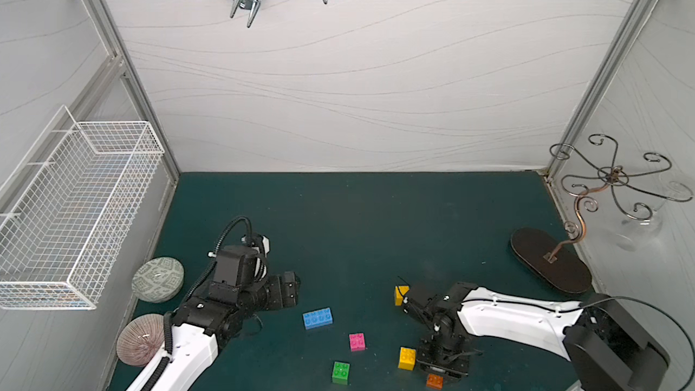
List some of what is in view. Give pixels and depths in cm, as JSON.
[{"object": "blue long lego brick", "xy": [313, 319], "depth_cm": 91.6}, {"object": "green lego brick", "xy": [341, 370], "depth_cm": 81.8}, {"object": "metal scroll cup stand", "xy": [589, 186], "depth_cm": 81.4}, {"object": "white wire basket", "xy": [47, 234], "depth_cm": 69.3}, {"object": "grey green round plate", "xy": [156, 280], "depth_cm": 97.7}, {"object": "pink lego brick", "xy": [357, 340], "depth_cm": 88.1}]
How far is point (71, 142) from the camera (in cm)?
75.8
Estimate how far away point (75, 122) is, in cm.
77.0
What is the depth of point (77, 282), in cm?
56.8
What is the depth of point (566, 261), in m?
1.024
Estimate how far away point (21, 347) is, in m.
0.675
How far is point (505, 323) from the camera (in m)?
0.559
